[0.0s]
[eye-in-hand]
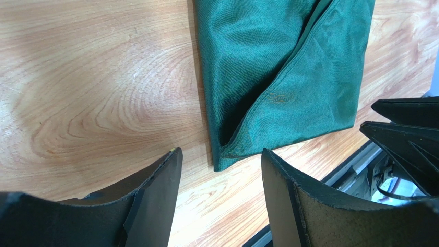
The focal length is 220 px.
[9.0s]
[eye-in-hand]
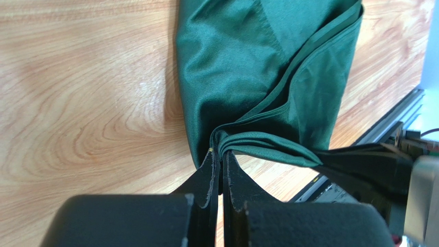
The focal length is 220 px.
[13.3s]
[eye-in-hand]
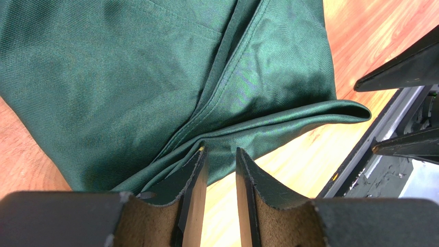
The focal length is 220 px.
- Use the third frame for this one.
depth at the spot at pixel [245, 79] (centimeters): 16.6
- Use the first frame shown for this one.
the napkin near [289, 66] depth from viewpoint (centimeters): 19.4
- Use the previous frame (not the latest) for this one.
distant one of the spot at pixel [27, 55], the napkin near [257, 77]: napkin near [257, 77]
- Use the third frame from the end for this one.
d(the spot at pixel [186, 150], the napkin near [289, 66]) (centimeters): 11.3
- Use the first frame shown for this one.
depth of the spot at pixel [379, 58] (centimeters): 33.1
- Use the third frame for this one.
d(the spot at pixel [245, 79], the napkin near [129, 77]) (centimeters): 8.1
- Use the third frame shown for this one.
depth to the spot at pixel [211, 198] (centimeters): 16.7
